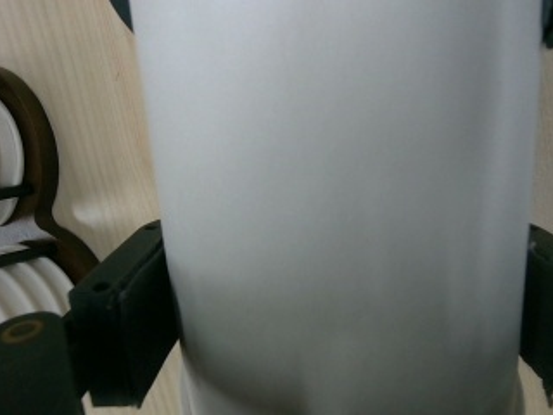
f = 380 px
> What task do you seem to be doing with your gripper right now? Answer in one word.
Grasping
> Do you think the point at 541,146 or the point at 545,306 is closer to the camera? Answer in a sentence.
The point at 545,306 is the nearer one.
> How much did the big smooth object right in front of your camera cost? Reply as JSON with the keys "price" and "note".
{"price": null, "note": "The price can't be told from the photo."}
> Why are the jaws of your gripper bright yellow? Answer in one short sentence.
The gripper's jaws are black, not bright yellow.
